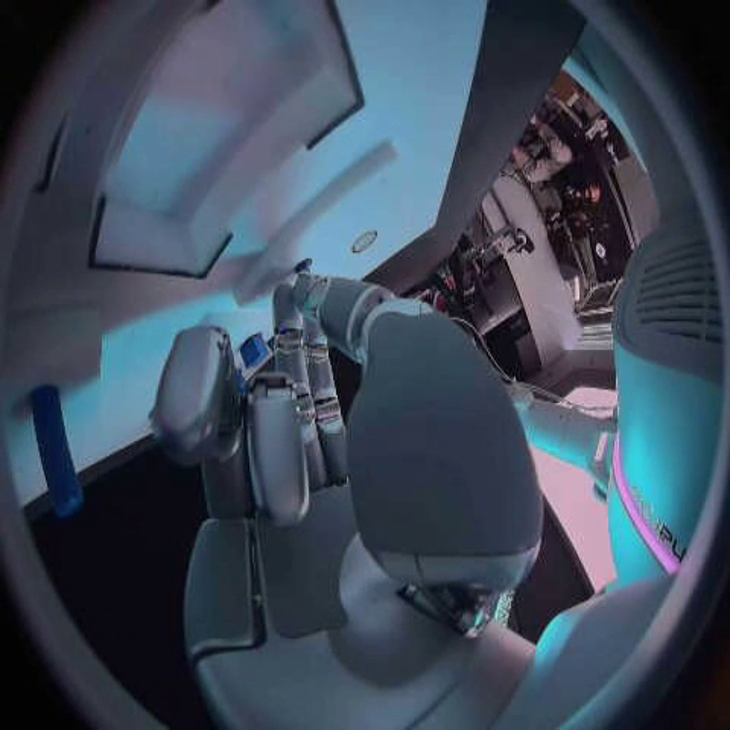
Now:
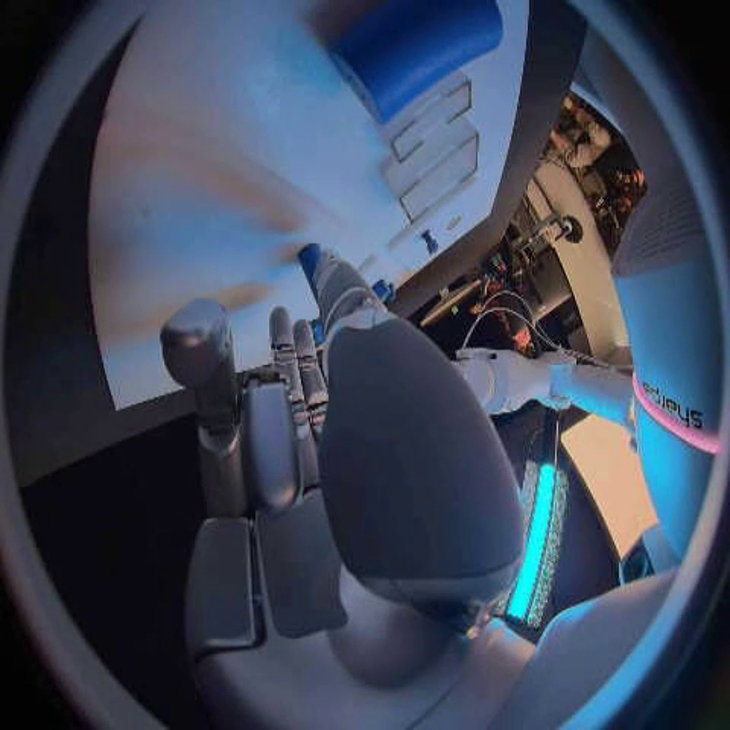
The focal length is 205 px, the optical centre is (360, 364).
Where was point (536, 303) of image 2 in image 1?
[486, 314]
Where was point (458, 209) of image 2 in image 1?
[371, 217]
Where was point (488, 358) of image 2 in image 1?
hidden
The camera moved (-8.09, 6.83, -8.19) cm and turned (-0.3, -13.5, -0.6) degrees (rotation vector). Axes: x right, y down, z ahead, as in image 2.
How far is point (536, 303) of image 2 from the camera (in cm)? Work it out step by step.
Same point in image 1: (486, 314)
Lens distortion: too large to triangulate
Depth by eye ~ 106.3 cm
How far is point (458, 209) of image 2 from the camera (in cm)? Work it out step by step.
Same point in image 1: (371, 217)
Lens distortion: too large to triangulate
Depth by eye ~ 20.6 cm
